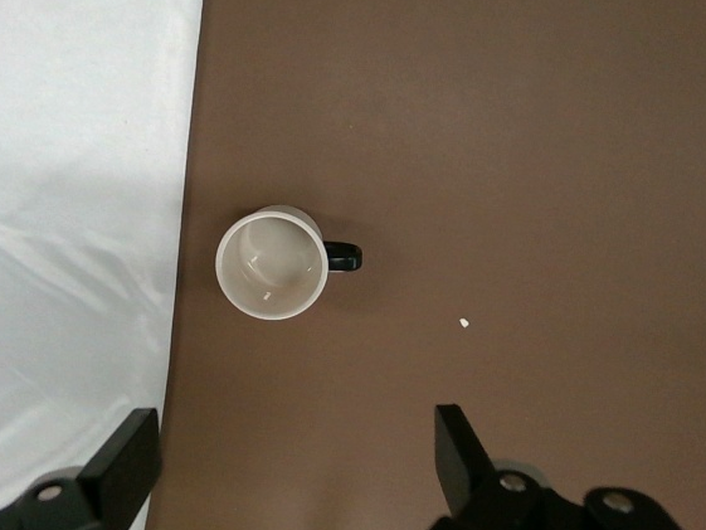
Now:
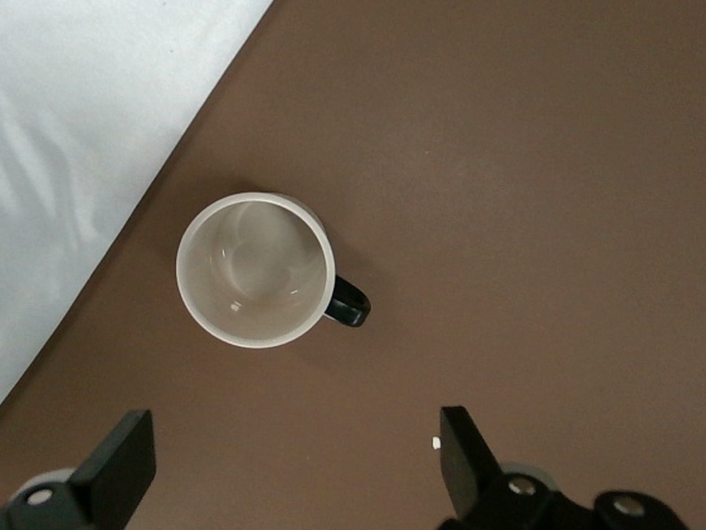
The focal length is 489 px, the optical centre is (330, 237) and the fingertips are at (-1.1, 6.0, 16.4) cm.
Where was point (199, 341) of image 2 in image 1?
[263, 332]
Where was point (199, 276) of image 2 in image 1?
[239, 287]
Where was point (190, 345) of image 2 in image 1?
[256, 334]
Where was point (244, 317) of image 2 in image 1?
[281, 299]
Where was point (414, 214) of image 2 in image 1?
[365, 173]
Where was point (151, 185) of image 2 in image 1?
[180, 245]
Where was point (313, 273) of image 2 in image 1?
[315, 249]
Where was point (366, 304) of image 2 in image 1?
[358, 250]
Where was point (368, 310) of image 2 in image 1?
[360, 254]
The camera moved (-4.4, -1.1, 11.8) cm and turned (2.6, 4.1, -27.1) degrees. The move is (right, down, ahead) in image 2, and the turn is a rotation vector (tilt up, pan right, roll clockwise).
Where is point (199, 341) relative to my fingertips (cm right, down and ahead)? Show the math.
Match in image 1: (263, 332)
Lens distortion: small
With the camera's turn undone = (263, 332) rotated by (-2.6, -4.1, 27.1) degrees = (185, 306)
Disparity in y = 306 − 341 = -35 px
Pixels from centre = 306 − 237 = 69 px
Depth = (focal length × move down − pixels from centre × move ahead) / disparity = (489 × (-1.1) − 69 × 11.8) / (-35) = (-537.9 − 814.2) / (-35) = -1352.1 / (-35) = 38.6 cm
Right of the camera = (x − centre x) × depth / focal length = (199 − 330) × 38.6 / 489 = -10.3 cm
Down from the camera = (y − centre y) × depth / focal length = (341 − 237) × 38.6 / 489 = 8.2 cm
Offset = (right, down, depth) − fingertips = (-10.3, 8.2, 38.6) − (-1.1, 6.0, 16.4) = (-9.2, 2.2, 22.2) cm
Between the fingers? no
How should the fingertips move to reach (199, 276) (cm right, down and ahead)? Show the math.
Match in image 1: (239, 287)
Lens distortion: small
With the camera's turn undone = (239, 287) rotated by (-2.6, -4.1, 27.1) degrees = (185, 253)
Disparity in y = 253 − 276 = -23 px
Pixels from centre = 253 − 237 = 16 px
Depth = (focal length × move down − pixels from centre × move ahead) / disparity = (489 × (-1.1) − 16 × 11.8) / (-23) = (-537.9 − 188.8) / (-23) = -726.7 / (-23) = 31.6 cm
Right of the camera = (x − centre x) × depth / focal length = (199 − 330) × 31.6 / 489 = -8.5 cm
Down from the camera = (y − centre y) × depth / focal length = (276 − 237) × 31.6 / 489 = 2.5 cm
Offset = (right, down, depth) − fingertips = (-8.5, 2.5, 31.6) − (-1.1, 6.0, 16.4) = (-7.4, -3.5, 15.2) cm
Between the fingers? no
